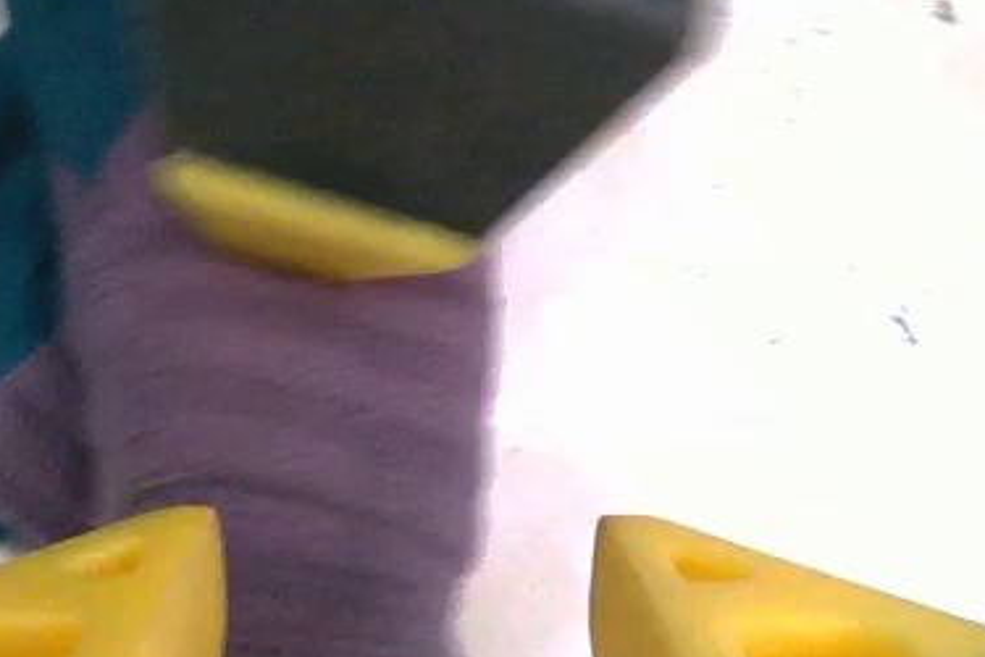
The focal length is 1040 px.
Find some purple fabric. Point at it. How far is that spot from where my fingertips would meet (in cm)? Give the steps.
Where the fingertips would meet: at (409, 564), depth ~ 9.4 cm
Purple fabric: at (316, 408), depth ~ 12.8 cm
Forward = object depth - fingertip depth = 12.8 - 9.4 = 3.4 cm
Right of the fingertips ~ -1.1 cm
Down from the fingertips ~ -0.7 cm
Total distance = sqrt(forward**2 + right**2 + down**2) = sqrt(3.4**2 + (-1.1)**2 + (-0.7)**2) = 3.6 cm
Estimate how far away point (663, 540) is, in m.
0.083
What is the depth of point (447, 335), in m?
0.137
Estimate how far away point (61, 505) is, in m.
0.143
